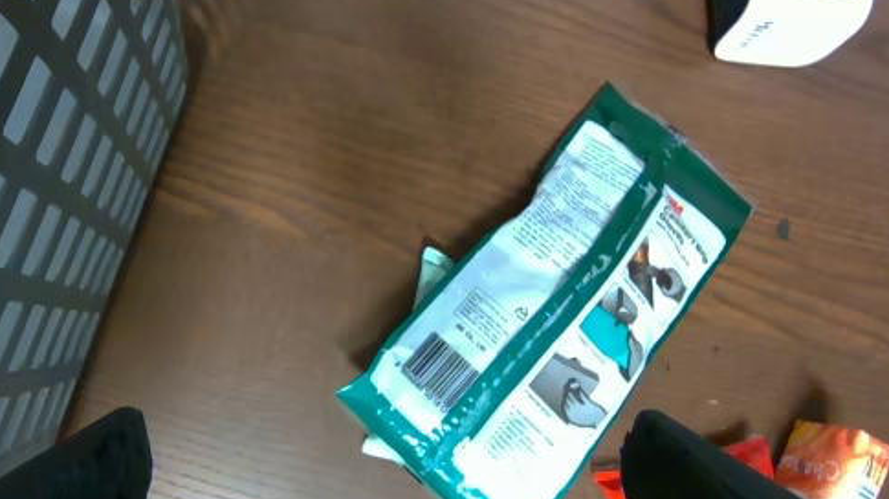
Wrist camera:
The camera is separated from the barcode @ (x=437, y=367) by 33.9 cm.
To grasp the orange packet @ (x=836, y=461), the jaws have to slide right.
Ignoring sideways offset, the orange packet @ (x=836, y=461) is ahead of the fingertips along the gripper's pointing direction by 18.5 cm.
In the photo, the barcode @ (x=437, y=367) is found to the right of the gripper.
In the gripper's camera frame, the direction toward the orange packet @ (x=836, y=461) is down.
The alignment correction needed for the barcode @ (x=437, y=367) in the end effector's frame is 3.1 cm to the right and 14.6 cm down.
